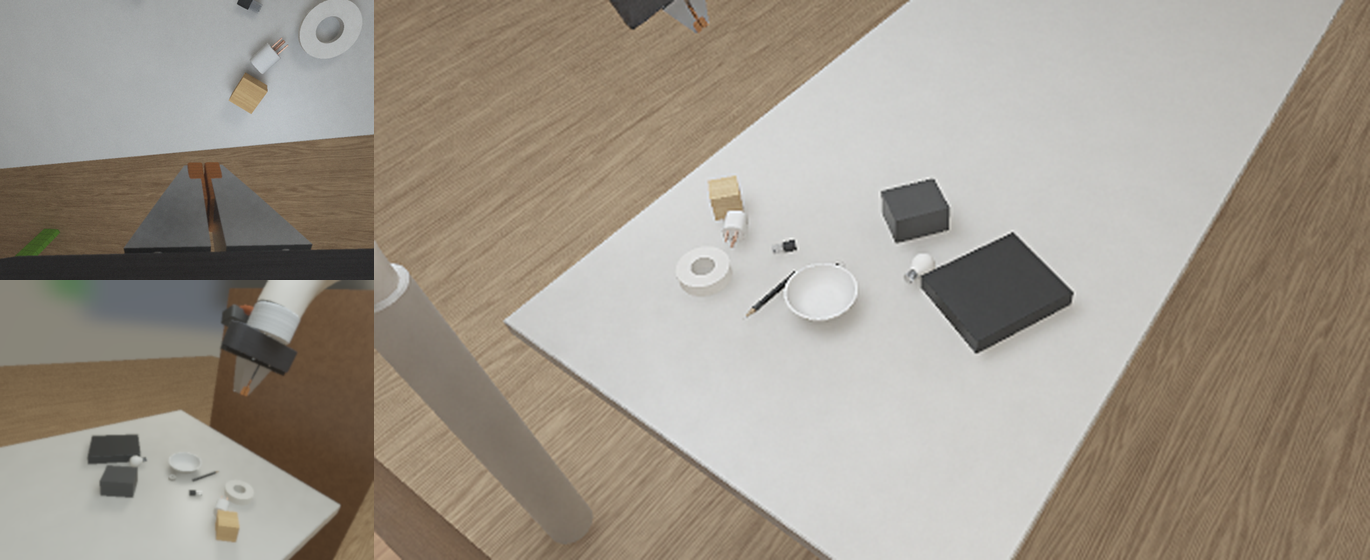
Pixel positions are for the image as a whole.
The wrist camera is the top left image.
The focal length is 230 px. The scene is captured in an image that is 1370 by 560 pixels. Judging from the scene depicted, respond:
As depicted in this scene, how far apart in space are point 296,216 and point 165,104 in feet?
3.962

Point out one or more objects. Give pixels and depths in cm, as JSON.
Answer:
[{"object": "cube", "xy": [248, 93], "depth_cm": 34.4}, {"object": "plug", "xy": [250, 5], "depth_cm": 32.0}, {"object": "charger", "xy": [267, 57], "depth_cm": 32.7}]

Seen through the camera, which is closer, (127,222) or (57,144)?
(57,144)

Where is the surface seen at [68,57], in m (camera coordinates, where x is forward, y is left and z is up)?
(0.452, 0.231, 0.162)

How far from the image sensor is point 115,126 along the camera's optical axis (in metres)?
0.493

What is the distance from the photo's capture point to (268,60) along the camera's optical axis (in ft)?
1.077

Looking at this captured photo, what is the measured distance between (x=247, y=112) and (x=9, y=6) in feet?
1.607

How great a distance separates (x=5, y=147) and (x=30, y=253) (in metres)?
1.722

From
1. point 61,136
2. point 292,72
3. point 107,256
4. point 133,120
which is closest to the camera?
point 107,256

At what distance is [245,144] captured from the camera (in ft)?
1.393

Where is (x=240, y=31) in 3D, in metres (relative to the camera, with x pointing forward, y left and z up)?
(0.348, -0.080, 0.163)

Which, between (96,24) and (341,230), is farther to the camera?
(341,230)

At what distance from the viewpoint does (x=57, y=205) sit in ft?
6.365

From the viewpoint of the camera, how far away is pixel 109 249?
200.4 centimetres

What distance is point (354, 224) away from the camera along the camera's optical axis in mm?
1234

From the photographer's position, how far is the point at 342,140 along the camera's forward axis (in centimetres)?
106.6

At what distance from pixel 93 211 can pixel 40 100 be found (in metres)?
1.526

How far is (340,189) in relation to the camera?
1.171m
